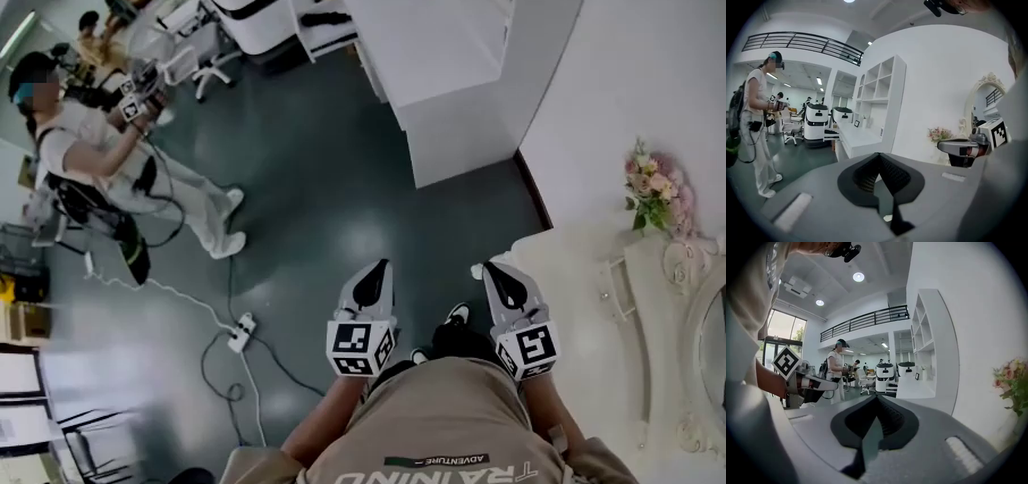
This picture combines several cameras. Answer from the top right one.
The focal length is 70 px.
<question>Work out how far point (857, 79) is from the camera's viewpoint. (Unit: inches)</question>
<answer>Point (857, 79) sits about 90.1 in away.</answer>
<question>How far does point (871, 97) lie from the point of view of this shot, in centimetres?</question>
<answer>It's about 137.3 cm away.</answer>
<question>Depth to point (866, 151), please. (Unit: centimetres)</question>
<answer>About 67.9 cm.</answer>
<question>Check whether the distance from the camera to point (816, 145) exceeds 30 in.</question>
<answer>Yes.</answer>
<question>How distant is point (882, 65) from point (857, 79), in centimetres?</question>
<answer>~169.1 cm</answer>
